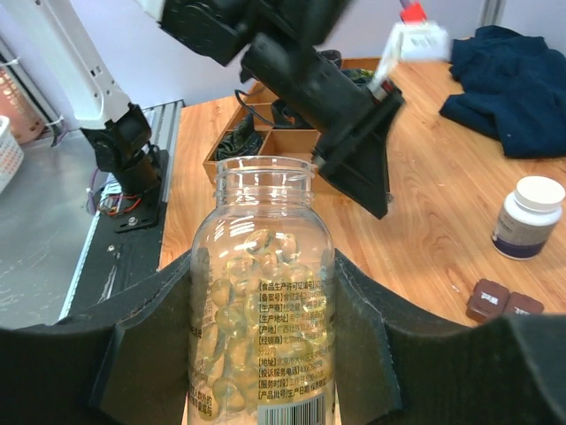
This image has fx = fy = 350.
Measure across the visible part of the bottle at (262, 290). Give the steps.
Actual span ≈ 4.6 cm
Edges: (191, 290), (333, 290)
Apparent span = 333 − 191 = 142 px
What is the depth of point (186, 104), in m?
0.826
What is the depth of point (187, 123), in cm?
73.7
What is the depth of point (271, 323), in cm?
10.0
